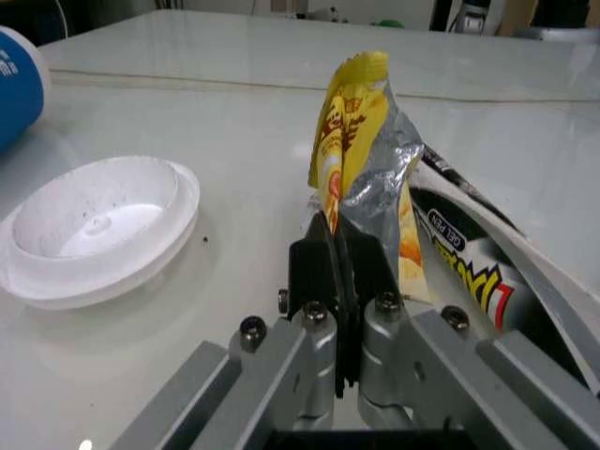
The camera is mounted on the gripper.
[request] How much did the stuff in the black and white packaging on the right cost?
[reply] I can't tell its price from the photo.
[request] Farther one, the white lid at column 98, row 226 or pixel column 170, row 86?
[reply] Pixel column 170, row 86.
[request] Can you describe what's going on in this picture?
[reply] A black-tipped gripper with grey metal arms is holding a crumpled yellow and silver wrapper above a shiny white table. A round white plastic piece lies to the left near something blue, and black and white packaging lies to the right. The background is a blurry clutter of objects beyond the table.
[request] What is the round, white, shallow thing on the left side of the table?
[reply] A white plastic lid, by the look of it
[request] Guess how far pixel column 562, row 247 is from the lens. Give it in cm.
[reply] 17.5 cm.
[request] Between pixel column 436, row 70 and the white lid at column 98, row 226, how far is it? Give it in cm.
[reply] 41.3 cm.
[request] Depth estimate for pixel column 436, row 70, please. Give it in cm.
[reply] 40.7 cm.
